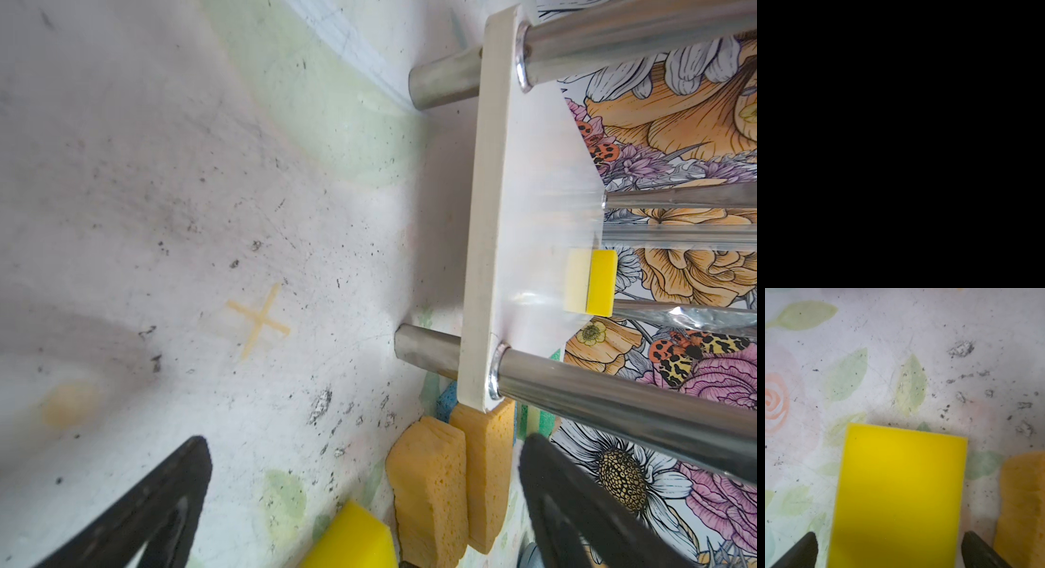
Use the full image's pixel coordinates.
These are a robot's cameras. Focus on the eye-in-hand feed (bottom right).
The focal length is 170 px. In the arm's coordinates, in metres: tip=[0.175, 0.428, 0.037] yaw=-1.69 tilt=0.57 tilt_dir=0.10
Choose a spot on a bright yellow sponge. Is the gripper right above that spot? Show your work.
Bright yellow sponge: pixel (901, 494)
Spot straight below the gripper: (888, 541)
Error right in the picture ≈ 0.008 m
Error up in the picture ≈ 0.024 m
Picture right, in the arm's axes = (cos(yaw), sin(yaw)) = (cos(-1.69), sin(-1.69)) = (-0.119, -0.993)
Picture up, in the arm's axes = (-sin(yaw), cos(yaw)) = (0.993, -0.119)
Move = error right · picture right + error up · picture up = 0.008 · (-0.119, -0.993) + 0.024 · (0.993, -0.119) = (0.023, -0.011) m
Target = tip + move = (0.175, 0.428) + (0.023, -0.011) = (0.198, 0.417) m
Length of the move = √(0.023² + (-0.011)²) = 0.025 m
Lined up (within 0.02 m)? 0.025 ≥ 0.02, so no
